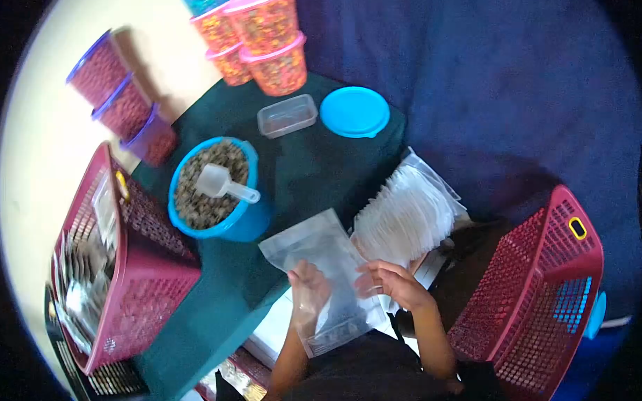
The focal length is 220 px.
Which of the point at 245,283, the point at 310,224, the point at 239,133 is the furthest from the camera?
the point at 239,133

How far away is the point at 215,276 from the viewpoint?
486 millimetres

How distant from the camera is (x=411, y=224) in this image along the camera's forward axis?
55.7cm

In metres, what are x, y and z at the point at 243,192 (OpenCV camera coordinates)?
(-0.129, -0.012, 0.342)

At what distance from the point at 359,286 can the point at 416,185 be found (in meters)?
0.39

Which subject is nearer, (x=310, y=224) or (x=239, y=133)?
(x=310, y=224)

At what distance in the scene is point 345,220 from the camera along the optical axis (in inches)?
23.75

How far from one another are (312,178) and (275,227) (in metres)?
0.16

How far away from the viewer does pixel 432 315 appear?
0.880 ft

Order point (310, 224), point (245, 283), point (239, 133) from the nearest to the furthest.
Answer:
point (310, 224) → point (245, 283) → point (239, 133)

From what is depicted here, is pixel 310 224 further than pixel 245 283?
No

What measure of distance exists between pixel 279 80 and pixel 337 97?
0.643 feet

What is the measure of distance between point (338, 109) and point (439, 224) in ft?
1.46

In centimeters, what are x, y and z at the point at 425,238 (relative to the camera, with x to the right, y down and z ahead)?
(28.4, 10.6, 53.2)

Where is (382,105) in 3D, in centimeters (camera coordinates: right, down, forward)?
(18.4, -28.5, 58.2)

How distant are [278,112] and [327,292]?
0.54m

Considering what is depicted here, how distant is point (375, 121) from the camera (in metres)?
0.57

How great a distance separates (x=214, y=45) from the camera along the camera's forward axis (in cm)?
54.3

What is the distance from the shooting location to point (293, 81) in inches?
24.74

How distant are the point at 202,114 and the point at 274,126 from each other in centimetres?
37.4

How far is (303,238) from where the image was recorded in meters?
0.34

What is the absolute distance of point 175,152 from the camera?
60.8 cm
